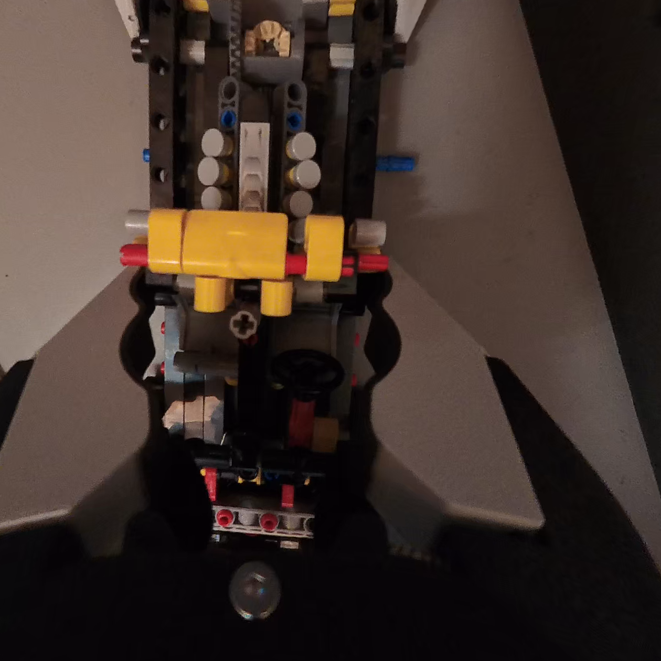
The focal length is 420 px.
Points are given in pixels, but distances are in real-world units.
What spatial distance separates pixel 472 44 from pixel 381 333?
0.366ft

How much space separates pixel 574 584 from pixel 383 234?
8.2 centimetres

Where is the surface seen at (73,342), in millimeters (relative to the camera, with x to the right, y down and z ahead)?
(-57, 3, 86)

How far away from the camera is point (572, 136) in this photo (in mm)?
152

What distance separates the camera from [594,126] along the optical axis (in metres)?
0.15

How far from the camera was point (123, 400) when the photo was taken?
0.247 feet

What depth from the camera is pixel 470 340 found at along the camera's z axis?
101 millimetres

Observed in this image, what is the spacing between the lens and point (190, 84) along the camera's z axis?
0.434ft

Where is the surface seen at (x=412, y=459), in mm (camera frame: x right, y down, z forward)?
(12, 21, 74)

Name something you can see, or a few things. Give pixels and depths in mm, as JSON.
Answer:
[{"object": "desk", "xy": [7, 10], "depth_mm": 128}]

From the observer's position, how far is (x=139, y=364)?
0.10 metres

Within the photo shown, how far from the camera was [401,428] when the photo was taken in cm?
7.9

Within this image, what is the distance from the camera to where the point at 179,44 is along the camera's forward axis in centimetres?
12.1

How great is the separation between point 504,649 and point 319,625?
0.02 meters

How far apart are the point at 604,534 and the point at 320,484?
0.10 meters
